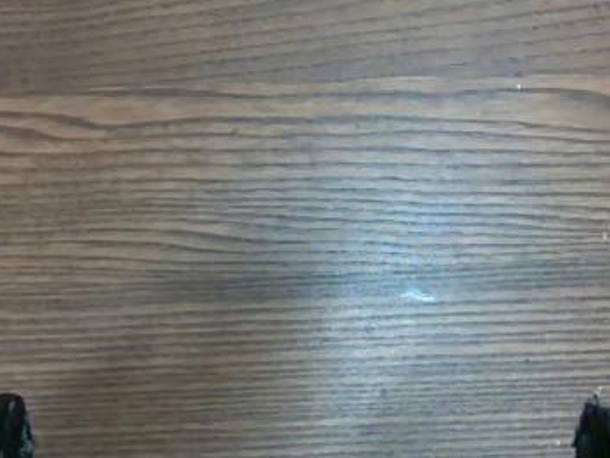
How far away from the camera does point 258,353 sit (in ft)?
0.64

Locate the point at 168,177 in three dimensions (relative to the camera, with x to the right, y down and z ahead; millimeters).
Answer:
(-50, -19, 206)

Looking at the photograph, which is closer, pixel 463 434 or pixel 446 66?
pixel 463 434

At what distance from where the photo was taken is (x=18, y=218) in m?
0.20

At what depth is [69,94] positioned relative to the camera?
8.29 inches

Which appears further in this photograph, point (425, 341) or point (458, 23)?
point (458, 23)

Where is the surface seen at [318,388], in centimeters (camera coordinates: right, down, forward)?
(0.5, 5.5, 19.4)

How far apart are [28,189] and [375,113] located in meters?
0.13

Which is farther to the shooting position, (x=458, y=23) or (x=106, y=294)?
(x=458, y=23)

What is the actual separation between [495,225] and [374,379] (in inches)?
2.80

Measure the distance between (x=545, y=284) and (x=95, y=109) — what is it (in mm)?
177

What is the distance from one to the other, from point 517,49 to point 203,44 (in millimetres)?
122

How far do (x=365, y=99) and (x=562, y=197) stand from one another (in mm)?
82

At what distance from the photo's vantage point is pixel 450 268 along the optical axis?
0.20m

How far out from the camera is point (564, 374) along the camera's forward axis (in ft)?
0.64

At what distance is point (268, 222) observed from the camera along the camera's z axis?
0.20 metres

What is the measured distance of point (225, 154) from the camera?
0.681ft

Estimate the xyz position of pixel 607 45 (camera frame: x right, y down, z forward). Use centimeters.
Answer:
(11.9, -7.2, 21.8)

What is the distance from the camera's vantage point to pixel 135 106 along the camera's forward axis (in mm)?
210

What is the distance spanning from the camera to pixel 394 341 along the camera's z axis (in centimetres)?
19.7

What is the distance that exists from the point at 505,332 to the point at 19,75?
202 millimetres
